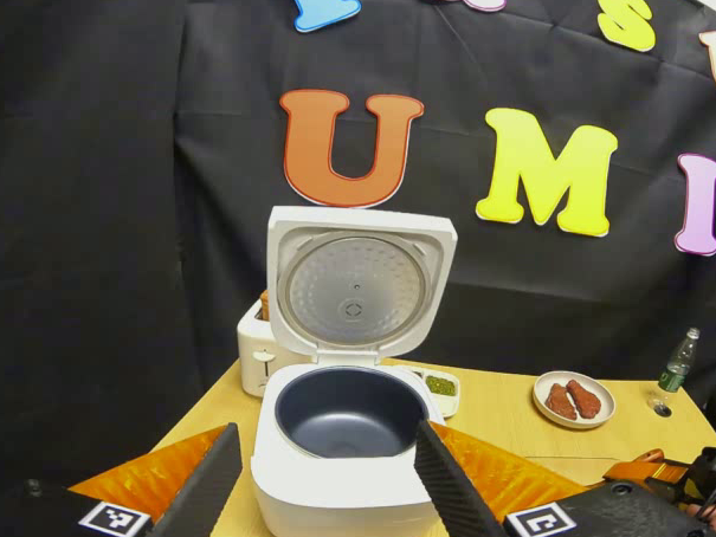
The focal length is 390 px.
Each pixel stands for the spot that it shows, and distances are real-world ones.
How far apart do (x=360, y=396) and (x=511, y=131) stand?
2.187ft

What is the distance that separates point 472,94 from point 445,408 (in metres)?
0.719

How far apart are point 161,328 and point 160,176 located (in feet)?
1.297

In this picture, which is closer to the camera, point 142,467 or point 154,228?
point 142,467

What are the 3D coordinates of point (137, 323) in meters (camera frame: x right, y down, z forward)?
(-0.488, 0.139, 0.730)

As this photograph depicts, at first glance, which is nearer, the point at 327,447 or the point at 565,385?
the point at 327,447

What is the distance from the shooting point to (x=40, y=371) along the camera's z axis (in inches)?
20.00

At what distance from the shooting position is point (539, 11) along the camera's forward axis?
59.8 centimetres

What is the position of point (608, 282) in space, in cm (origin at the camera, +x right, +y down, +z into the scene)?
(60.9, 3.7, 77.1)

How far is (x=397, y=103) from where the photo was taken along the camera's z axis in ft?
2.389

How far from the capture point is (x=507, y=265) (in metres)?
0.795

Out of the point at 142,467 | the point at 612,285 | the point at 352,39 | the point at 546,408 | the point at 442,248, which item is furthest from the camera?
the point at 612,285

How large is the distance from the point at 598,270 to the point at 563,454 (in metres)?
0.499

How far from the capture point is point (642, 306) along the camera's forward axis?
2.504ft

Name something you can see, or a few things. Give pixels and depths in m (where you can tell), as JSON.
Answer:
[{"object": "cooker", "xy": [336, 480], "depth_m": 0.292}, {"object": "plate", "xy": [574, 401], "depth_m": 0.626}, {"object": "bottle", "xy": [676, 362]}, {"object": "white appliance", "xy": [252, 356], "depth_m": 0.576}, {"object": "divided dish", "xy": [443, 388], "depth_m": 0.689}]

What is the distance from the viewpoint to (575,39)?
60.7 centimetres

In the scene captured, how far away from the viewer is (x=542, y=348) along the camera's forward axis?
2.730ft

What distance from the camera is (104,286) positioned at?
63.9 cm
